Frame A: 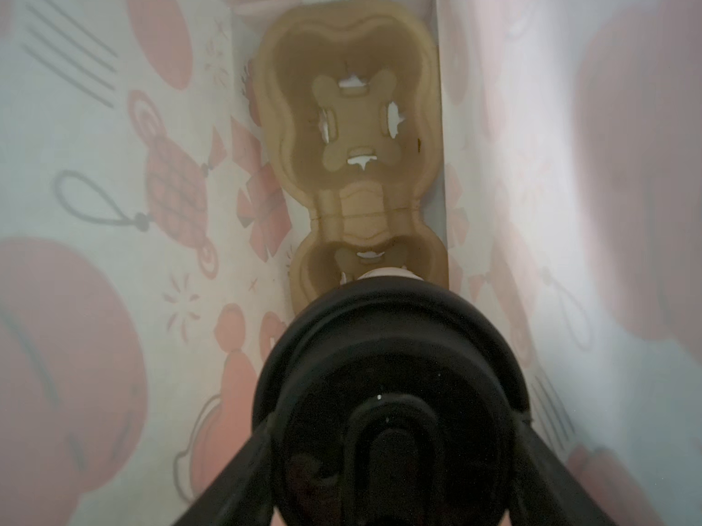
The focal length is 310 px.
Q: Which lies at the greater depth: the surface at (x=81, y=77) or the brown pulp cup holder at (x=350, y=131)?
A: The brown pulp cup holder at (x=350, y=131).
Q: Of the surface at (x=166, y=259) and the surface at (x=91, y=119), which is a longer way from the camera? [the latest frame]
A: The surface at (x=166, y=259).
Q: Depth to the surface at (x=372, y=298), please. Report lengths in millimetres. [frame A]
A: 92 millimetres.
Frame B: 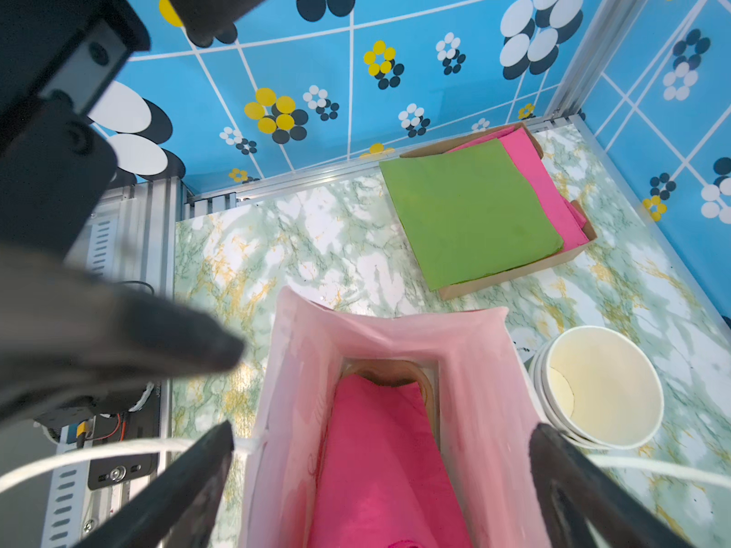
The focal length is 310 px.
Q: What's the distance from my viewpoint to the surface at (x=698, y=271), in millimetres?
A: 439 millimetres.
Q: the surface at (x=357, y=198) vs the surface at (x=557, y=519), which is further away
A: The surface at (x=357, y=198).
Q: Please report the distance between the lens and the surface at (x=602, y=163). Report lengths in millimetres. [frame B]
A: 511 millimetres.
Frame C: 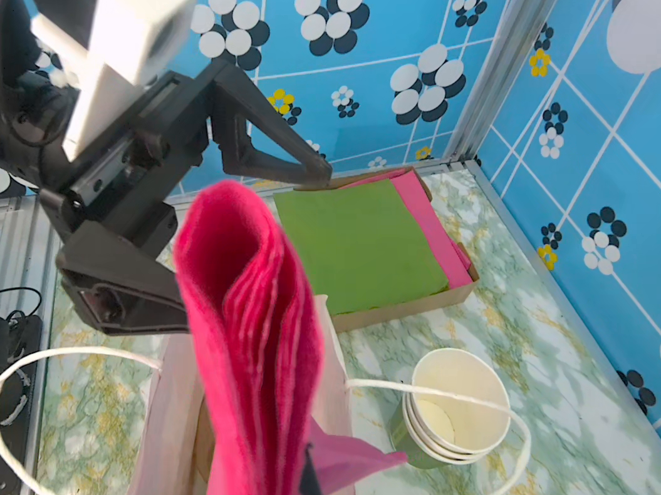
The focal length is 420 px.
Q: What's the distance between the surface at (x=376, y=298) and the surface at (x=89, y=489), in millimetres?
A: 394 millimetres.
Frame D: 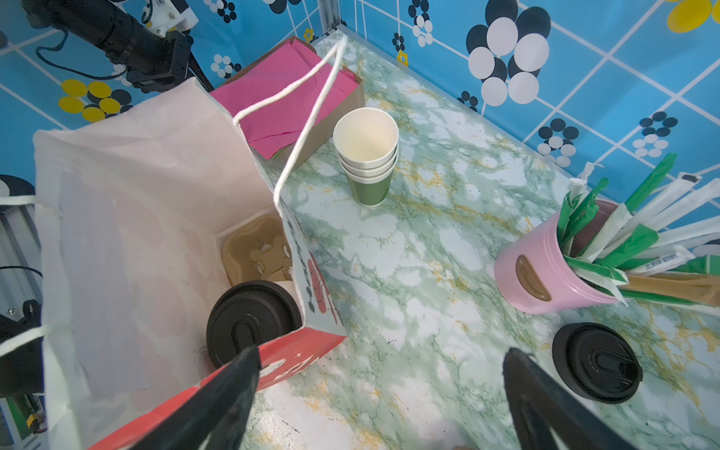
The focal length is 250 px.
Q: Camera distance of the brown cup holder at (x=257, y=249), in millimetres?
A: 411 millimetres.
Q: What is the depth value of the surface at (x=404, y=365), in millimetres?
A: 354 millimetres.
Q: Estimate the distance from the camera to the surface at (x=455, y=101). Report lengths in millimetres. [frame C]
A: 779 millimetres.
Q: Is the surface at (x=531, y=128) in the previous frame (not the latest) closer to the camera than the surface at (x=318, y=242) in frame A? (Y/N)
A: N.
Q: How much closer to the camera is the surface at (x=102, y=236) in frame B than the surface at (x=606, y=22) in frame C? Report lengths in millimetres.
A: 96 millimetres.
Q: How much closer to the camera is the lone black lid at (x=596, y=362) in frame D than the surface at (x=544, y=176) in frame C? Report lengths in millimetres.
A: 388 millimetres.
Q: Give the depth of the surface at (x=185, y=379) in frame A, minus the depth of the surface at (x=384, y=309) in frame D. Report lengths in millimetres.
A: -275 millimetres.
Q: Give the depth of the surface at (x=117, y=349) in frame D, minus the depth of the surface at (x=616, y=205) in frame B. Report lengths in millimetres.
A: -323 millimetres.
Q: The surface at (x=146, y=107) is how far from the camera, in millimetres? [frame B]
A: 417 millimetres.
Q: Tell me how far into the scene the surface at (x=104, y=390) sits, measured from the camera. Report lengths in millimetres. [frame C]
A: 485 millimetres.
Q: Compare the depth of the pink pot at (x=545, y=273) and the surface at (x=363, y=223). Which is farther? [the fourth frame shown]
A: The surface at (x=363, y=223).
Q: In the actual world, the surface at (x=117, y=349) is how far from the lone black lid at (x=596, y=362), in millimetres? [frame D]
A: 483 millimetres.
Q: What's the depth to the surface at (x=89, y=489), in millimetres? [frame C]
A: 430 millimetres.
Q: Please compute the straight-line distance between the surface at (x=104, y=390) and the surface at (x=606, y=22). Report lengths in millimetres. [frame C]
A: 751 millimetres.
